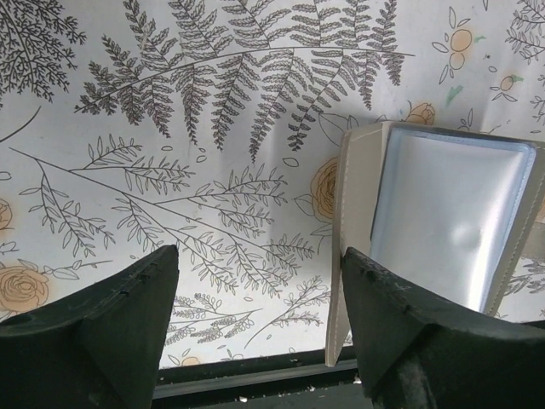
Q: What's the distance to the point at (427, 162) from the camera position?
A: Estimated at 185 millimetres.
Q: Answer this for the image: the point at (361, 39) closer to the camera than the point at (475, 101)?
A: yes
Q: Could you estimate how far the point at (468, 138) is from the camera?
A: Around 178 millimetres.
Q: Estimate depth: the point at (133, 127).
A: 163 millimetres from the camera.
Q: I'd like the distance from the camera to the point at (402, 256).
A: Approximately 202 millimetres.
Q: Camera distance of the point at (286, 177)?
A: That's 193 millimetres.
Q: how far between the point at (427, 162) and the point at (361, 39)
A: Roughly 68 millimetres.
